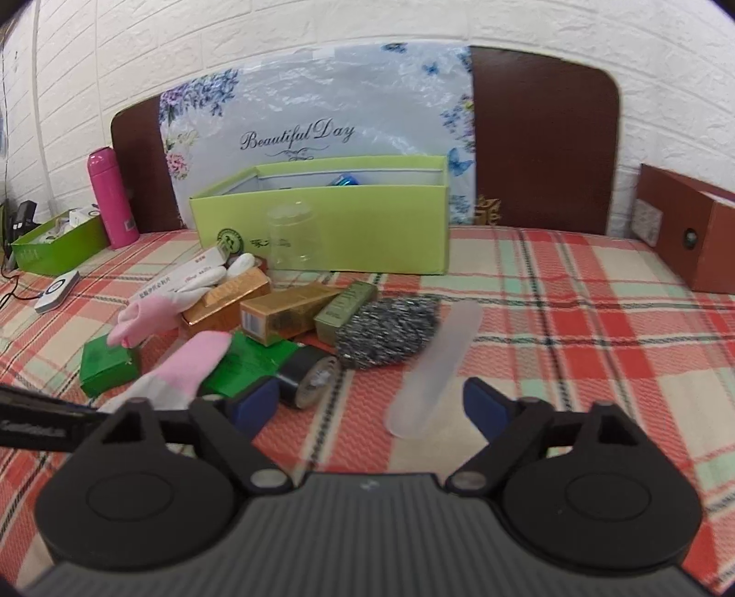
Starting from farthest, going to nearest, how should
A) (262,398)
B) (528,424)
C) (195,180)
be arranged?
(195,180) → (262,398) → (528,424)

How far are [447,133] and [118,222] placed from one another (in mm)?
584

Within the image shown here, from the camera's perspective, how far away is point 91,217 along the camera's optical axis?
516 millimetres

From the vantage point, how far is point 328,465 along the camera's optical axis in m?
0.17

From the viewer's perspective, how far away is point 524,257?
34.6cm

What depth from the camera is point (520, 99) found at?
0.35 meters

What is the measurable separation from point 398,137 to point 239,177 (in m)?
0.22

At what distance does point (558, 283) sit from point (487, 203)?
0.567 feet

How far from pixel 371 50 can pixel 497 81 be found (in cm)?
16.3

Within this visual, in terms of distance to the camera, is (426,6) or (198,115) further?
(198,115)

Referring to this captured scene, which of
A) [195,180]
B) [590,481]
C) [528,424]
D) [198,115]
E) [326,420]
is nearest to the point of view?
[590,481]

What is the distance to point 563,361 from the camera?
0.22m

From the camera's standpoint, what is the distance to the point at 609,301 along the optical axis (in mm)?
269

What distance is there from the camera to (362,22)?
0.35 meters

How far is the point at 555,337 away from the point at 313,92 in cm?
40.4

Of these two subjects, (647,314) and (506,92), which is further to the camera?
(506,92)

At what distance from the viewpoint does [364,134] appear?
0.41m

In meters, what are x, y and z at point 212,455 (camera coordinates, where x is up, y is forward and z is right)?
(-0.037, 0.067, -0.036)

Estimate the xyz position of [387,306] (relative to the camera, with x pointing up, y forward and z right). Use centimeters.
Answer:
(-0.6, 23.4, 1.4)

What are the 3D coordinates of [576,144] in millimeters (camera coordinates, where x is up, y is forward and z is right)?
(200, 356, 274)

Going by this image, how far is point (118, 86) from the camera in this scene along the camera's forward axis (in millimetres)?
433

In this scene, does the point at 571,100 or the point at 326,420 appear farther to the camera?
the point at 571,100

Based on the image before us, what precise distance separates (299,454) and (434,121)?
15.52 inches
